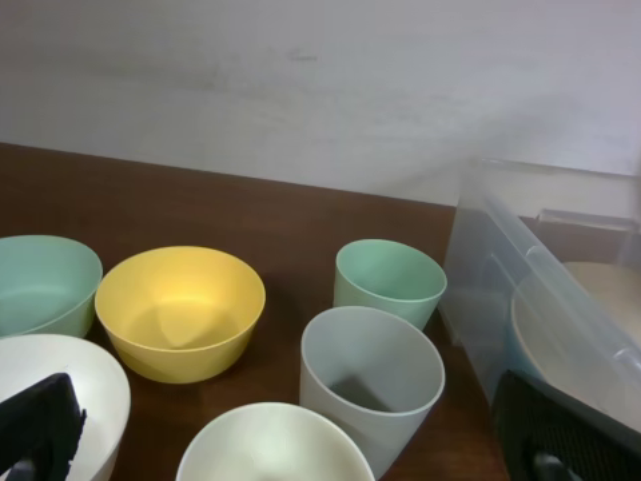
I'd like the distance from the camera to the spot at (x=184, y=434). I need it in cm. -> 26.3 centimeters
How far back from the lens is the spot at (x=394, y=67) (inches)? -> 21.4 inches
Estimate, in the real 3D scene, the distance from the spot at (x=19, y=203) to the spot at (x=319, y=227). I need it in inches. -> 13.6 inches
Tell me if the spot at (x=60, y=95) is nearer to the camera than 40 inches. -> Yes
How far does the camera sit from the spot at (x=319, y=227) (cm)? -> 52.0 centimeters
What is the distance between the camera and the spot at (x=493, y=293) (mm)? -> 322 millimeters
